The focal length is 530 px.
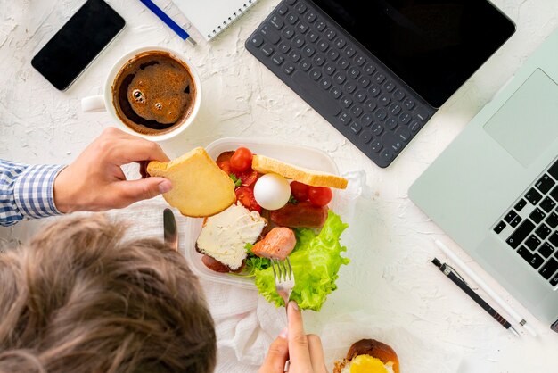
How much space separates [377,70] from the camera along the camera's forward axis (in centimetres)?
79

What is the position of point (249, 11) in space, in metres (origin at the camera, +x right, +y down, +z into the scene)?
(-0.05, -0.27, 0.81)

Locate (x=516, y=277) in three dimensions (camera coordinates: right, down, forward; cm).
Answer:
(34, 13, 77)

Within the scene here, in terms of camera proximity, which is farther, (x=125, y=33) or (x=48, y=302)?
(x=125, y=33)

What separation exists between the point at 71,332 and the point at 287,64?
49cm

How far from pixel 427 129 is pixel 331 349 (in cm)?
36

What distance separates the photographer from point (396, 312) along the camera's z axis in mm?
816

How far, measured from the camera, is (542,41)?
0.80 meters

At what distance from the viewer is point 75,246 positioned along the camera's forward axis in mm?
530

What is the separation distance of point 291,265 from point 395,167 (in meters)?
0.22

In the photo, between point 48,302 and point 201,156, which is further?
point 201,156

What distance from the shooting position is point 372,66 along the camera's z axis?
79 centimetres

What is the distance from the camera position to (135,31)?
2.66 feet

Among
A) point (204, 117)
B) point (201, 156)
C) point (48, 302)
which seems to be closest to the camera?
point (48, 302)

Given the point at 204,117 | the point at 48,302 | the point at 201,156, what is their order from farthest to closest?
the point at 204,117 > the point at 201,156 > the point at 48,302

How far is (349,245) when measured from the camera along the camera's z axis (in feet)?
2.67

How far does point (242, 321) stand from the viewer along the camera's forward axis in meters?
0.81

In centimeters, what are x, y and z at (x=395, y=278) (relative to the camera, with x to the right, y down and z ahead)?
(18, 14, 81)

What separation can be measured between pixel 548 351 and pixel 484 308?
0.40 feet

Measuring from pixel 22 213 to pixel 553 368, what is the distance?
2.68 feet

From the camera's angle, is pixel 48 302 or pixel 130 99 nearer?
pixel 48 302

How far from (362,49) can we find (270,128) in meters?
0.18

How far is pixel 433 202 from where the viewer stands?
2.57 feet
